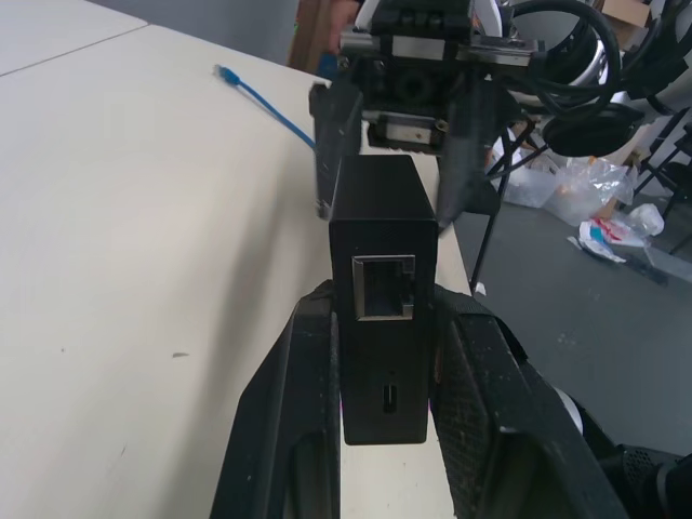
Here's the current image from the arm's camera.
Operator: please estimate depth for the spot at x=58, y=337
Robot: 181mm
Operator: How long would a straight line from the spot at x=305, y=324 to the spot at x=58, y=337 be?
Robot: 159mm
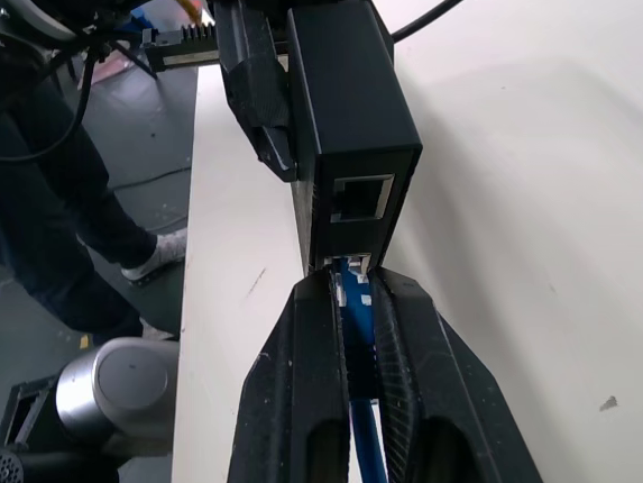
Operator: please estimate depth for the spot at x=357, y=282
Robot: 92mm
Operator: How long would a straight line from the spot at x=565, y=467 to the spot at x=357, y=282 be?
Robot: 115mm
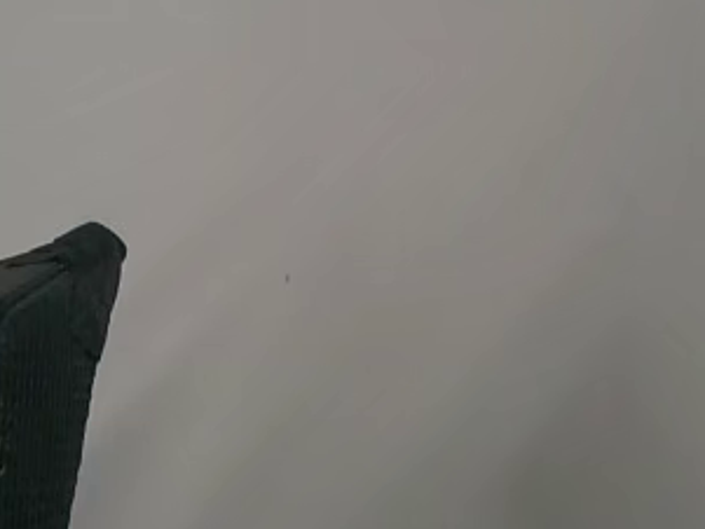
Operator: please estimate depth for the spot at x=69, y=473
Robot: 89mm
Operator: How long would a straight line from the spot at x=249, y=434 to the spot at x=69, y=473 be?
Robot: 73mm
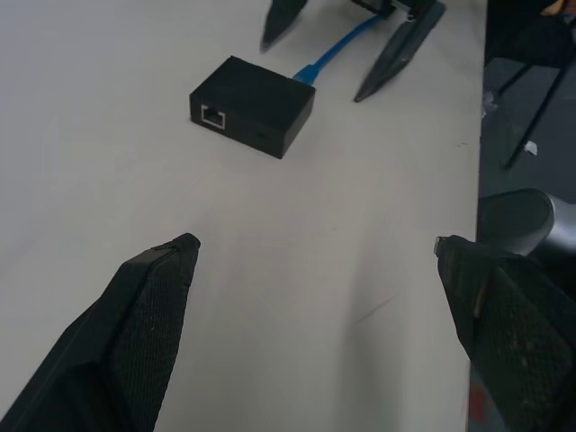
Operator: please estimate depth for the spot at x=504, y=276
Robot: 70mm
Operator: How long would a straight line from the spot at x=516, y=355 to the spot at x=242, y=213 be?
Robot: 121mm
